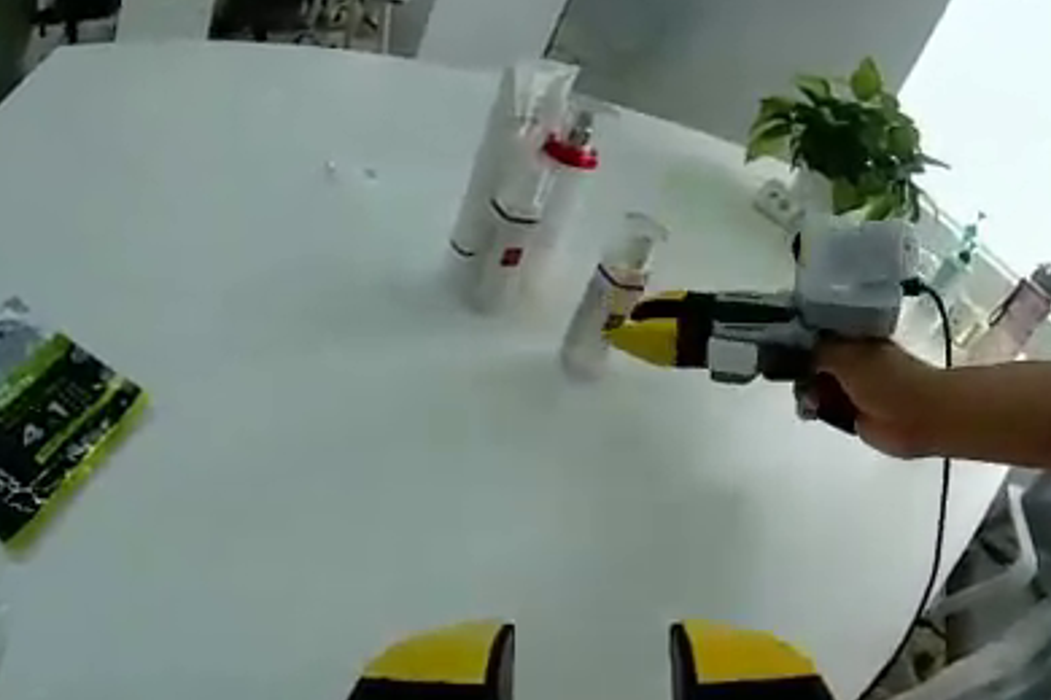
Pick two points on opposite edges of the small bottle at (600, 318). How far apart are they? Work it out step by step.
True span ≈ 12.3 cm
Opposite edges: (572, 375), (650, 218)
Span in the image = sqrt((650 - 572)^2 + (375 - 218)^2) = 175 px
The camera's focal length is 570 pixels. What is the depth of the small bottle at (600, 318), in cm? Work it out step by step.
Distance = focal length * true span / span in the image = 570 * 12.3 / 175 = 40.1 cm
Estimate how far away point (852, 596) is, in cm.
33.9
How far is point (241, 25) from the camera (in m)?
2.34
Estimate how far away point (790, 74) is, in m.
2.41
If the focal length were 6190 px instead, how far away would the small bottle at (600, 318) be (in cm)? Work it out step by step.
Distance = focal length * true span / span in the image = 6190 * 12.3 / 175 = 435.1 cm
